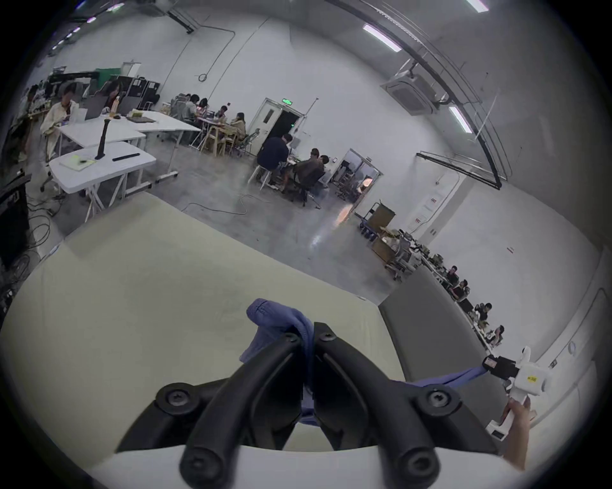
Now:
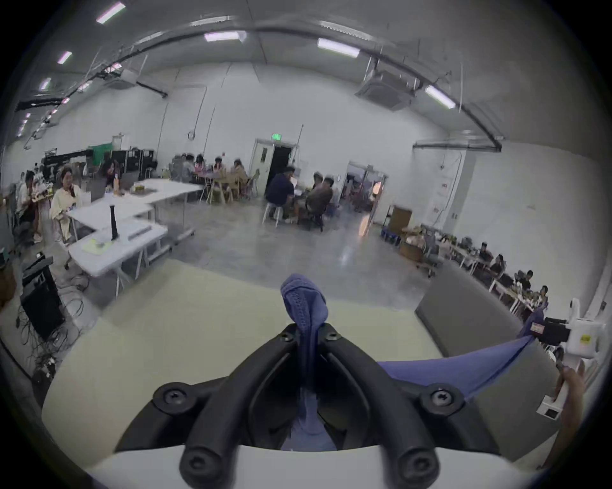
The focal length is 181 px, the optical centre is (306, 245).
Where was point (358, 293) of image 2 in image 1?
[325, 274]
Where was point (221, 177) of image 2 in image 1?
[220, 125]
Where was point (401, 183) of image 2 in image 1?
[392, 185]
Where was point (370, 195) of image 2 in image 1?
[359, 187]
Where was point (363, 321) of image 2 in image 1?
[330, 301]
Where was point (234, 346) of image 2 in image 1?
[198, 297]
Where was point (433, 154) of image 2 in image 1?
[432, 168]
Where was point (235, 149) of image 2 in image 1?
[241, 102]
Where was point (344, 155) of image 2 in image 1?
[348, 140]
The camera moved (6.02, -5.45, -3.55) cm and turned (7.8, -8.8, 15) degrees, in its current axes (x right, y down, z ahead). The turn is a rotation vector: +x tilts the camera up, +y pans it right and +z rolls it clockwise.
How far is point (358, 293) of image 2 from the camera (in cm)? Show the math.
Same point in image 1: (325, 274)
Lens distortion: small
With the camera's turn undone = (325, 274) rotated by (-7.8, 8.8, -15) degrees = (365, 291)
Parallax in x = 365 - 358 = 7 px, too small to triangulate
Depth by eye ~ 225.0 cm
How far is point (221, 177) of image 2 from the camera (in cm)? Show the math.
Same point in image 1: (220, 125)
Lens distortion: too large to triangulate
Depth by eye ~ 397.9 cm
